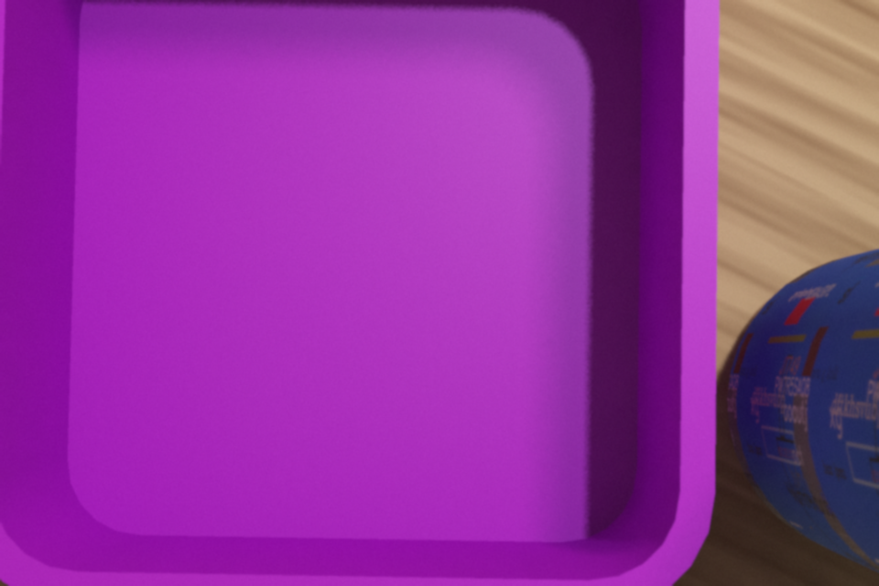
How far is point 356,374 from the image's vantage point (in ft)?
1.122

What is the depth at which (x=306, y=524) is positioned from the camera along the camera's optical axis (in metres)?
0.340

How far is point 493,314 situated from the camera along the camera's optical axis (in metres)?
0.343

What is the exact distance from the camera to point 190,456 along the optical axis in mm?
341

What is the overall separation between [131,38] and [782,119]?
0.150 m

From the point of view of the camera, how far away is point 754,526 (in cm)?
34.4

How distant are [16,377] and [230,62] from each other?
9.1cm

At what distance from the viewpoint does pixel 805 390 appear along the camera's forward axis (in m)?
0.270

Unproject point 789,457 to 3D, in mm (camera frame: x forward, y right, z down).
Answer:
(285, 66, 31)

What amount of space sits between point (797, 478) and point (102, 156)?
6.63 inches

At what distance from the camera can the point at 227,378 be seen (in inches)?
13.45

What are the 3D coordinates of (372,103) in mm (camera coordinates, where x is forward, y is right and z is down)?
(345, -15, -43)

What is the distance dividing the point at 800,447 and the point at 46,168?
0.163 meters

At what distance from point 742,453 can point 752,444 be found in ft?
0.046

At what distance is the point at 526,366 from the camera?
34.2 centimetres

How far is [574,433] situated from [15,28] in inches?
5.81

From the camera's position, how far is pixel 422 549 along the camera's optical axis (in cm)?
32.2

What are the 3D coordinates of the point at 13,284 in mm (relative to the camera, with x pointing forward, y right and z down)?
(294, -83, -2)
